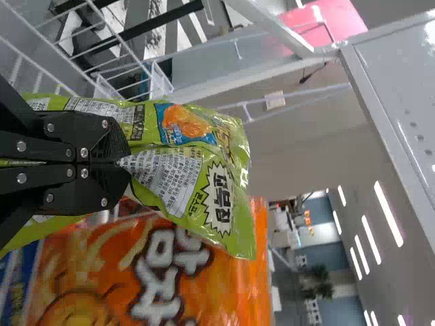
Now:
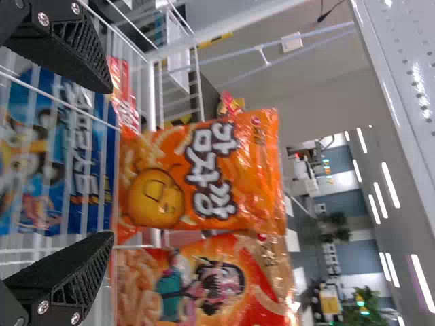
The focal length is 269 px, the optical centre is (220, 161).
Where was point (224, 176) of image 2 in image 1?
[188, 310]
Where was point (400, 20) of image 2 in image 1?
[415, 100]
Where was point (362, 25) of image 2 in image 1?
[369, 102]
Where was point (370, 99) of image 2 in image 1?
[352, 158]
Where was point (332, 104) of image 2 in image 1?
[315, 161]
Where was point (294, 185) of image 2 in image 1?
[275, 237]
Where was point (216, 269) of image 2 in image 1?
out of view
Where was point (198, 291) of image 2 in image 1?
out of view
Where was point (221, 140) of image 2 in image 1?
[186, 250]
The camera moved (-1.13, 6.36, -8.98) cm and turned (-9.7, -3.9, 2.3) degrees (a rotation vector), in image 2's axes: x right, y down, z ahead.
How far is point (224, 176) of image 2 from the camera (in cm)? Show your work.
In image 1: (188, 310)
Lens distortion: small
Corrected for the turn = (188, 310) rotated by (9.7, 3.9, -2.3) degrees = (213, 255)
Parallax in y = 255 - 176 = 79 px
Pixels from centre = 255 - 161 = 94 px
Depth = (focal length * move down - pixels from centre * move ahead) / parallax = (269 * 6.36 - 94 * (-8.98)) / 79 = (1710.84 - (-844.12)) / 79 = 2554.96 / 79 = 32.3 cm
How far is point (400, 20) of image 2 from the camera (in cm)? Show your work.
In image 1: (415, 100)
Lens distortion: small
Corrected for the turn = (415, 100) rotated by (9.7, 3.9, -2.3) degrees = (454, 35)
Parallax in x = 454 - 400 = 54 px
Pixels from centre = 454 - 220 = 234 px
Depth = (focal length * move right - pixels from centre * move ahead) / parallax = (269 * (-1.13) - 234 * (-8.98)) / 54 = (-303.97 - (-2101.32)) / 54 = 1797.35 / 54 = 33.3 cm
